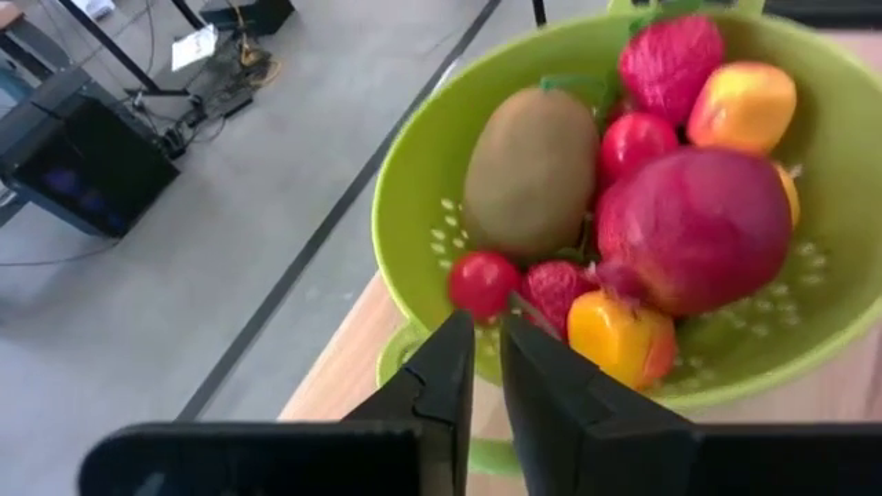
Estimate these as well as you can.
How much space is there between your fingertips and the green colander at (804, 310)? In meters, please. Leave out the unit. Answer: 0.090
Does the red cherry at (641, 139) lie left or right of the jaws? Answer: right
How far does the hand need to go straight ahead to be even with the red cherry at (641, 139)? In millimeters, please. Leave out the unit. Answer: 54
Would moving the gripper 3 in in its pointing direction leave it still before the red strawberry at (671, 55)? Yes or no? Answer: no
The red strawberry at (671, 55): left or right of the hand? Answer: right
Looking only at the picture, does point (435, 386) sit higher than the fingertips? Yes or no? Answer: no
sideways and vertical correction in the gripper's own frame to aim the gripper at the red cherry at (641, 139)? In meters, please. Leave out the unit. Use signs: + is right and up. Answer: 0.054, 0.040
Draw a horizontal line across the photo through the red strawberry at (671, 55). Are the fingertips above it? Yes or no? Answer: no
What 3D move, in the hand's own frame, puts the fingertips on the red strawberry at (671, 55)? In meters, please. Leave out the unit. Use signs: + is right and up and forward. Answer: 0.062, 0.066, 0.058
